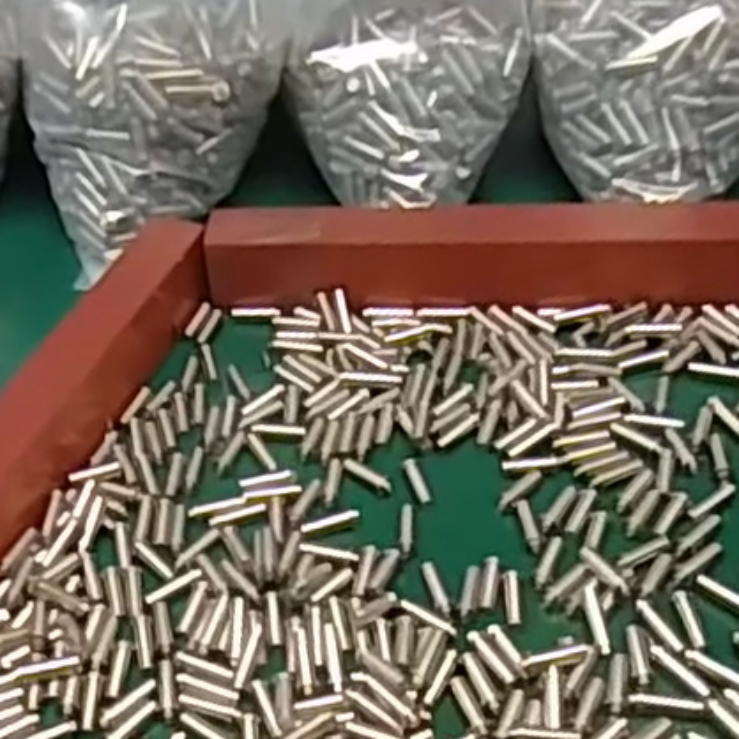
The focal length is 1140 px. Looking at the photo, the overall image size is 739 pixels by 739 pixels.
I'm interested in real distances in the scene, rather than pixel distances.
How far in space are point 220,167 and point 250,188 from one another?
37mm

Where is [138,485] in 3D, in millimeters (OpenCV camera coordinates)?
(-85, 43, 413)

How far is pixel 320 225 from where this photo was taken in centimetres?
47.6

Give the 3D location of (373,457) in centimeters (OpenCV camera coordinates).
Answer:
(0.1, 3.3, 42.4)

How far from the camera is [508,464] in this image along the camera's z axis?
1.375 feet

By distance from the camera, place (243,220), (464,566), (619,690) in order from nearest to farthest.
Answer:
(619,690) < (464,566) < (243,220)

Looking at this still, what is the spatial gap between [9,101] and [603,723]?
0.370 meters

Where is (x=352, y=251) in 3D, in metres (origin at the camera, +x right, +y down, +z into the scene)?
(-0.008, -0.048, 0.476)

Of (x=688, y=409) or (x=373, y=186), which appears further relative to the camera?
(x=373, y=186)

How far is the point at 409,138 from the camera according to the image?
498 millimetres

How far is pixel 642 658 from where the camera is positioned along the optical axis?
35.7cm

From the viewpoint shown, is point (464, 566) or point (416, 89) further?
point (416, 89)

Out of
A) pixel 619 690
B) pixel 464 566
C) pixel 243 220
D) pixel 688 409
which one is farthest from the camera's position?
pixel 243 220

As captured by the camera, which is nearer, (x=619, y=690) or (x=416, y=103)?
(x=619, y=690)

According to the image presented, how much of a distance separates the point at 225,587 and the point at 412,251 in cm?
17.1

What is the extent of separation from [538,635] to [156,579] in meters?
0.128

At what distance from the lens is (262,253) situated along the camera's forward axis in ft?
1.553

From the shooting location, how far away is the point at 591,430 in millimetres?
429

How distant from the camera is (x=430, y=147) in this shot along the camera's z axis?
0.499 m

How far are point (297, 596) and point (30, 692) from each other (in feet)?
0.298

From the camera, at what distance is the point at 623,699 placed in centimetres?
34.6

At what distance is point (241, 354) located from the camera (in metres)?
0.471

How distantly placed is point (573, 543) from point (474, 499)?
0.038 meters
